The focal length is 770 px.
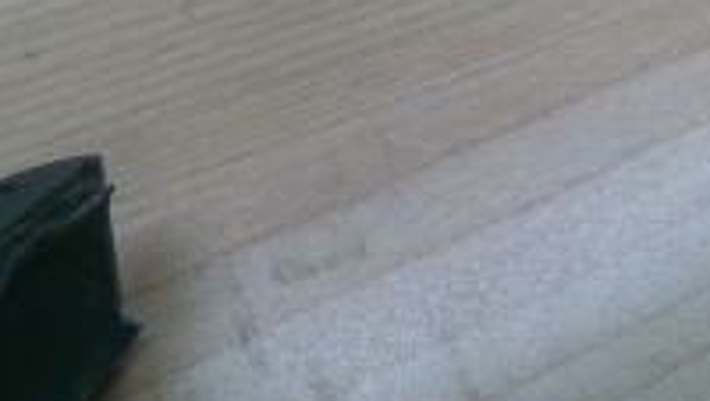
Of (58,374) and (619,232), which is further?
(619,232)

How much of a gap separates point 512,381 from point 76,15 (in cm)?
8.4

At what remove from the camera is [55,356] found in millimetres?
77

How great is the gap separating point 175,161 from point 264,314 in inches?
1.01

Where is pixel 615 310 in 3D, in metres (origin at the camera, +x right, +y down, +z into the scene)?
(0.033, 0.014, 0.097)

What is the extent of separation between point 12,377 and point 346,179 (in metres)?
0.049

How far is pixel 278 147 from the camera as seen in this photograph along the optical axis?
0.358 ft

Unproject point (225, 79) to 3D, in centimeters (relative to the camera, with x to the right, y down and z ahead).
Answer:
(-1.9, -1.8, 11.4)

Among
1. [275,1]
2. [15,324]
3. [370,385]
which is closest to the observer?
[15,324]

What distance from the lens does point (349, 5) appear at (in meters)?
0.117

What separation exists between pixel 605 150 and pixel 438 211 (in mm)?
25

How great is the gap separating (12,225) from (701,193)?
83mm

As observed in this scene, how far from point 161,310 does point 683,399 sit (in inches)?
2.59

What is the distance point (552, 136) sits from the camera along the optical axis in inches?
4.18

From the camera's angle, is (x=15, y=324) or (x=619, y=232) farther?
(x=619, y=232)

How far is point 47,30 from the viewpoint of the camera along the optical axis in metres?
0.119

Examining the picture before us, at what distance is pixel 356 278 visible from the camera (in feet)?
0.332

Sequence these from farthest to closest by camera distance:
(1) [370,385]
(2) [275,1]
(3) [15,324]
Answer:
(2) [275,1] > (1) [370,385] > (3) [15,324]

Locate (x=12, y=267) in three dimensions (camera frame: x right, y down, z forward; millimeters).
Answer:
(-30, 6, 70)

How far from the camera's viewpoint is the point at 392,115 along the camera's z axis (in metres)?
0.109

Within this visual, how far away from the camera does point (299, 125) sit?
110 millimetres

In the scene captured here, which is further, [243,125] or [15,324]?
[243,125]

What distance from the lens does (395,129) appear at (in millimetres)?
109
